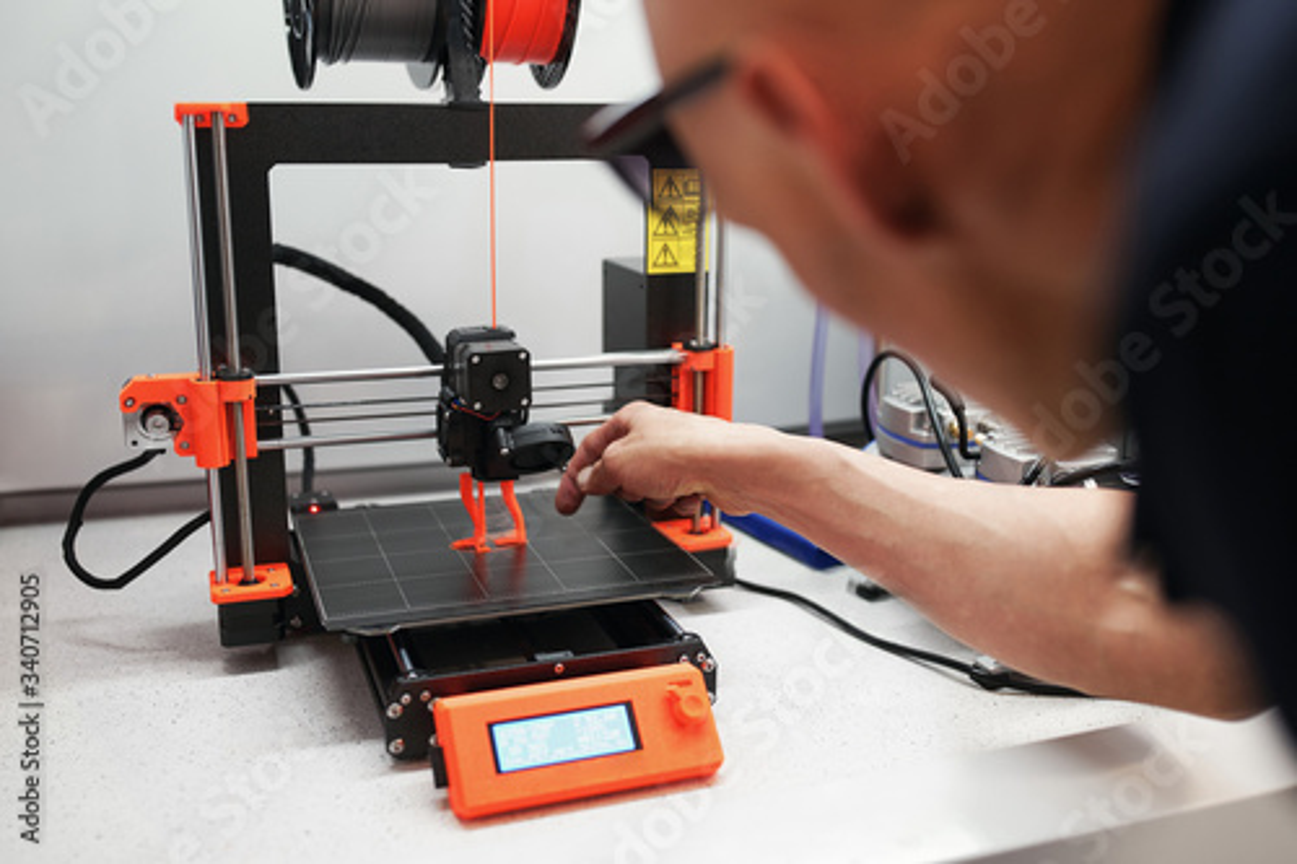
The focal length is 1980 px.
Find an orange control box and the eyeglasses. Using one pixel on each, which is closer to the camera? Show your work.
Orange control box: at (577, 738), depth ≈ 116.2 cm
Eyeglasses: at (649, 128), depth ≈ 61.5 cm
Comparison: 61.5 < 116.2
Answer: eyeglasses
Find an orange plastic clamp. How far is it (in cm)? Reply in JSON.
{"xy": [198, 413], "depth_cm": 127.3}
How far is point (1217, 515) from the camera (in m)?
0.573
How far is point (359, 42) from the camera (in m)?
1.226
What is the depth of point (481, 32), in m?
1.236
